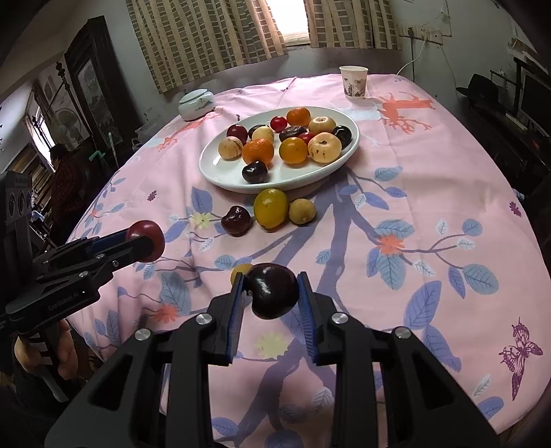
Someone ordered these by distance from the lens, farthest first: the dark cherry at (272, 285), then the small tan fruit at (301, 209). Is that correct or wrong? Wrong.
If this were one lens of a stereo pair, which would show the smaller disparity between left and right images: the small tan fruit at (301, 209) or the dark cherry at (272, 285)? The small tan fruit.
Treating the picture as a map oriented with north at the top, which is further south: the dark cherry at (272, 285) or the small tan fruit at (301, 209)? The dark cherry.
Turn the image a quarter turn anticlockwise: which of the dark cherry at (272, 285) or the small tan fruit at (301, 209) is then nearer the left-hand edge? The small tan fruit.
